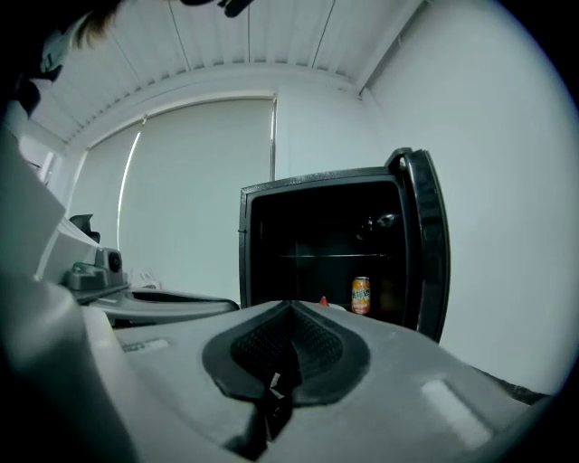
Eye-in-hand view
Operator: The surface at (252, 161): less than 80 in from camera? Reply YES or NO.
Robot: YES
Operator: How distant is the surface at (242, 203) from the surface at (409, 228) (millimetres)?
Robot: Roughly 344 mm.
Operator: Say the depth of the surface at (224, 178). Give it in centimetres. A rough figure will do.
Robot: It's 98 cm away.
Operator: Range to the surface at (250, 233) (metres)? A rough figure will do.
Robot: 0.30 m or so.
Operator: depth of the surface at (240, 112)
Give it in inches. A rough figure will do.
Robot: Roughly 41 in from the viewpoint.
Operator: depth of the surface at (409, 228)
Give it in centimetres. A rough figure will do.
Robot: Somewhere near 19 cm.
